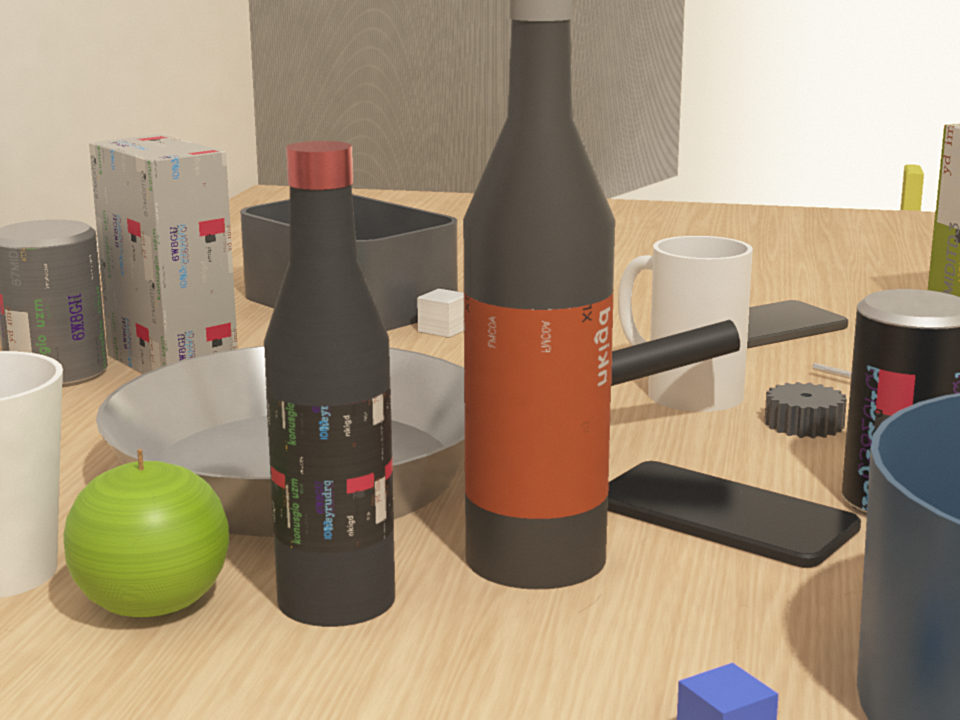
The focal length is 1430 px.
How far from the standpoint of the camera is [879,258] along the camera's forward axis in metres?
1.389

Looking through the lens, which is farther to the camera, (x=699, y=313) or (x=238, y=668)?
(x=699, y=313)

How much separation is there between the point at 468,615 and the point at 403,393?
275 mm

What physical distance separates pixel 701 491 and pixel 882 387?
12.0 centimetres

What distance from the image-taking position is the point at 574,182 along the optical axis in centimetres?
68.7

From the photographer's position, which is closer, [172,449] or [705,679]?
[705,679]

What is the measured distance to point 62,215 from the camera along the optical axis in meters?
1.275

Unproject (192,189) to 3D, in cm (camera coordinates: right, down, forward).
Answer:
(-20.3, -12.0, 101.0)

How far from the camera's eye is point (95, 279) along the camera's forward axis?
1.039 m

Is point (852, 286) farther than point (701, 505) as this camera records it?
Yes

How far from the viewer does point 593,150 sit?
521.2cm

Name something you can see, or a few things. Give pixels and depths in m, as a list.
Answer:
- mug (690,308): 0.966 m
- cube (441,313): 1.146 m

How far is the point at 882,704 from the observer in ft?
1.984

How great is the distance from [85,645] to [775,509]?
38.1 centimetres

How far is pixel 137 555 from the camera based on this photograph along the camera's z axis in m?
0.673

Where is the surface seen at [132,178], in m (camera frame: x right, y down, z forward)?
(-0.245, -0.128, 1.012)

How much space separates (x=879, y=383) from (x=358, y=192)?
0.998 m

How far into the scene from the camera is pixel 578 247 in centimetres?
68.6
